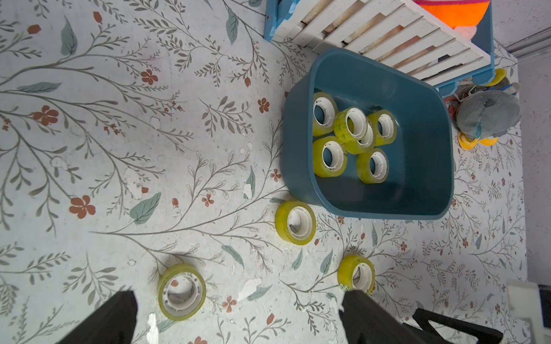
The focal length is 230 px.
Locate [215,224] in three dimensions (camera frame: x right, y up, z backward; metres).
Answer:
(-0.066, -0.053, -0.237)

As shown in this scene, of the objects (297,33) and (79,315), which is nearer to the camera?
(79,315)

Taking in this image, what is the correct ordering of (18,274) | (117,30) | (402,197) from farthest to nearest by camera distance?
(402,197) > (117,30) > (18,274)

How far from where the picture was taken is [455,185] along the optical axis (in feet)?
1.646

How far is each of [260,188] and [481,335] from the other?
32.0 centimetres

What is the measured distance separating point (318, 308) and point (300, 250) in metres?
0.075

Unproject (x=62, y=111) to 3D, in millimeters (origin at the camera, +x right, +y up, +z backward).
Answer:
(-181, 48, -173)

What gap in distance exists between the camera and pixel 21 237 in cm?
15.4

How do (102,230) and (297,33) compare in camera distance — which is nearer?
(102,230)

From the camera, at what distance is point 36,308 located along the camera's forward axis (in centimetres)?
15.6

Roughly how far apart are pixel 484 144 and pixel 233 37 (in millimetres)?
541

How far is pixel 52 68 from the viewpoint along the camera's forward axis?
17.1 cm

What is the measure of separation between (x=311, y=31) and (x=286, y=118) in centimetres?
11.3

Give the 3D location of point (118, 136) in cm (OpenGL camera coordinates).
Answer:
(-14.4, 3.0, -19.4)

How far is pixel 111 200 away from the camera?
18.8 cm

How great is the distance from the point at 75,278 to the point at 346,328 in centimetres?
20.8

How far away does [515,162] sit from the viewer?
0.648 m

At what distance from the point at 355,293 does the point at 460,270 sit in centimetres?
51.6

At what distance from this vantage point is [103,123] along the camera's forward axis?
0.188 m

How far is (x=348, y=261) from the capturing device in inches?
12.67

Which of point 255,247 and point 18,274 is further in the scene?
point 255,247

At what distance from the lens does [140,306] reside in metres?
0.194

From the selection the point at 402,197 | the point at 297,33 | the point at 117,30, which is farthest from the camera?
the point at 402,197
